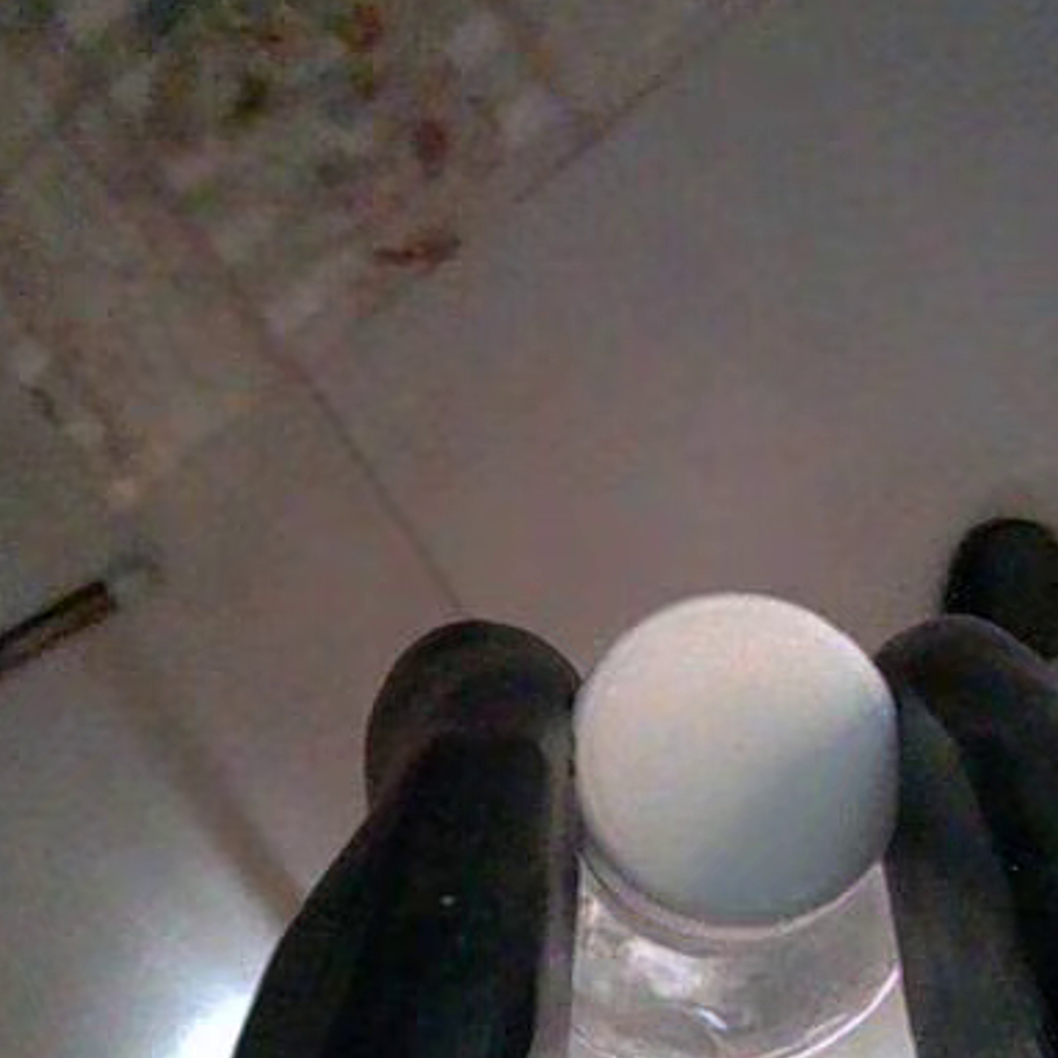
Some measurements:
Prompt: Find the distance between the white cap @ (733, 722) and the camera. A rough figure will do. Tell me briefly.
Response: It's roughly 9 cm from the lens.

